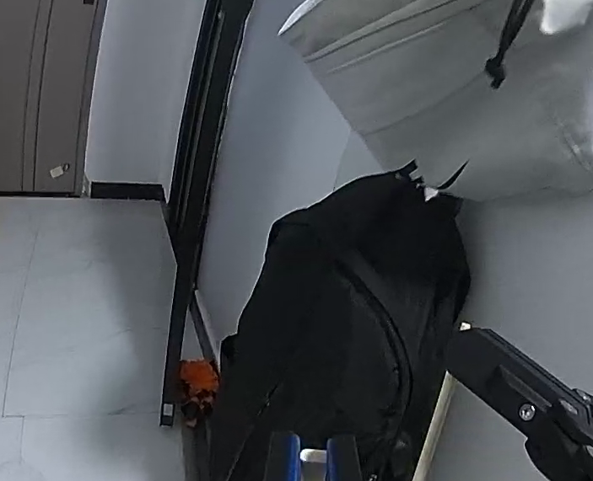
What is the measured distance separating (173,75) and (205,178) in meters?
1.44

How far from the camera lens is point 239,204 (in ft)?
3.81

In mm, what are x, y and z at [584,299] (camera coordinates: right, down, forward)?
(209, 36, 336)

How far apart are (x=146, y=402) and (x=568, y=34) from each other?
44.19 inches

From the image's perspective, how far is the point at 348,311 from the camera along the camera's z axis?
15.72 inches

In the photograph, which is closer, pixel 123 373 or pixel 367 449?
pixel 367 449

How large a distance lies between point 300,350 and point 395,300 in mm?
101

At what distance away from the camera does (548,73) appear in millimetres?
268

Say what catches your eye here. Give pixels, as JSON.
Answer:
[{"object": "chopstick", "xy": [433, 423]}]

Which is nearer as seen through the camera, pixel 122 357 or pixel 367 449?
pixel 367 449

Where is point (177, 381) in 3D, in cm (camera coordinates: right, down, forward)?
(-24.8, 28.7, 103.0)

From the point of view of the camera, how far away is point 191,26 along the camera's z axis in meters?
2.04

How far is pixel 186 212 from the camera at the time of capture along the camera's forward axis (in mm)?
876

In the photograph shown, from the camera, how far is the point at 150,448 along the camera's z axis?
997mm

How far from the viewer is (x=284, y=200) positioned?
3.025 feet

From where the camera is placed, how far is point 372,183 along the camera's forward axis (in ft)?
1.58

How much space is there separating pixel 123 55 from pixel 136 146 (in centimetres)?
41.8

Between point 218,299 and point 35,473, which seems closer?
point 35,473
